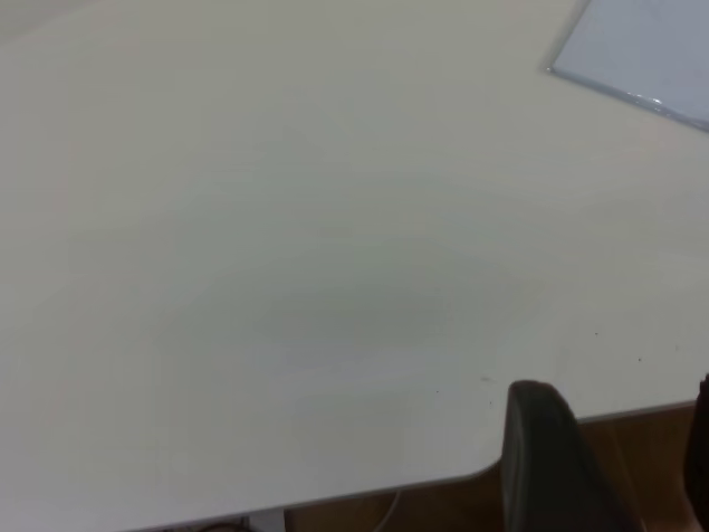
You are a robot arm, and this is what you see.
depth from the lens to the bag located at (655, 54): 581 millimeters
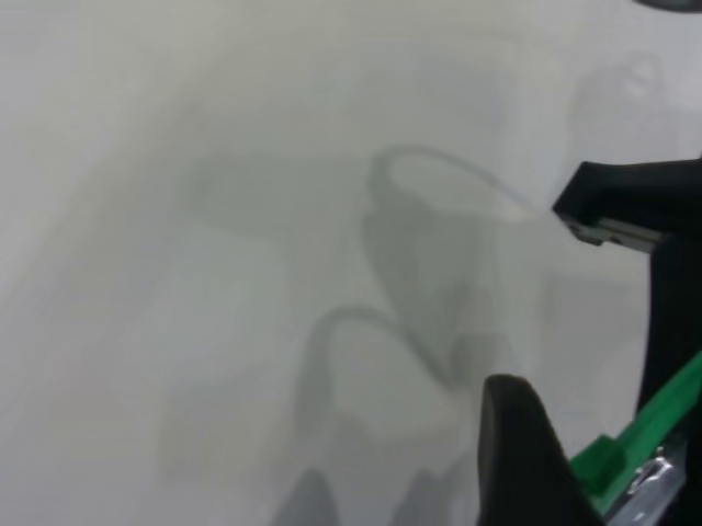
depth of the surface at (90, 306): 219 millimeters
